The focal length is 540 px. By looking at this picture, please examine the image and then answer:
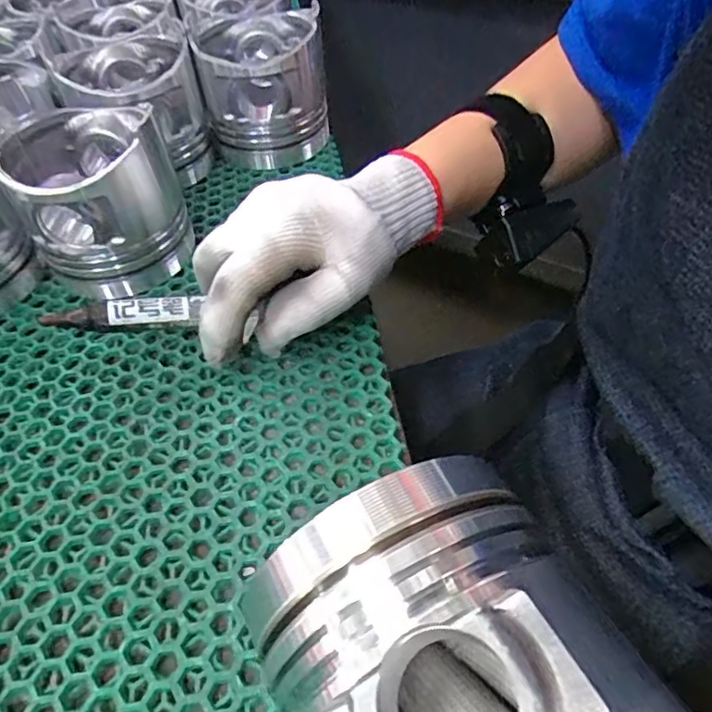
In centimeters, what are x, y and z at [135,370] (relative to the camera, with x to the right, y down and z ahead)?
(-11.8, 0.8, 28.6)

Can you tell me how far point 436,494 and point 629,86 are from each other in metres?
0.284

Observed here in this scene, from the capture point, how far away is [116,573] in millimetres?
219

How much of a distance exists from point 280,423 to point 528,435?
0.568 ft

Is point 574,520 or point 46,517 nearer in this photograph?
point 46,517

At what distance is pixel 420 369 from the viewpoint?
0.505 m

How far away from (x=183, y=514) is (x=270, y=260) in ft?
0.395

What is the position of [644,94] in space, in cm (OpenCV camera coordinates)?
(15.4, -13.9, 29.9)

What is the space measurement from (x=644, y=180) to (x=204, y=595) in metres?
0.289

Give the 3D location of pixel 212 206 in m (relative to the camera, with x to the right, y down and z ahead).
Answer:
(-0.101, -0.104, 0.379)

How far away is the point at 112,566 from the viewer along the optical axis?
0.715 ft

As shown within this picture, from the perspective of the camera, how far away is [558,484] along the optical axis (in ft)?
1.003

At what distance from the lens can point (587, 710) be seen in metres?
0.109

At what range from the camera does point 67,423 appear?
26.3 cm

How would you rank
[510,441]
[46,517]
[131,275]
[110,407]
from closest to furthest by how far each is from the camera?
[46,517], [110,407], [131,275], [510,441]

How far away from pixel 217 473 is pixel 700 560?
0.743 feet

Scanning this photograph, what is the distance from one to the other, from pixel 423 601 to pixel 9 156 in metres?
0.316

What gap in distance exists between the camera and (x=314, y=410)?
26.8 centimetres

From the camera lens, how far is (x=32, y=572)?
21.7 centimetres

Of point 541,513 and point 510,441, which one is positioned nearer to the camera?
point 541,513

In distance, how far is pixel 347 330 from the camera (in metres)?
0.302

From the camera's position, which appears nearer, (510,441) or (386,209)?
(386,209)

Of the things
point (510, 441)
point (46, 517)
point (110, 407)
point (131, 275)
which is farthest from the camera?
point (510, 441)
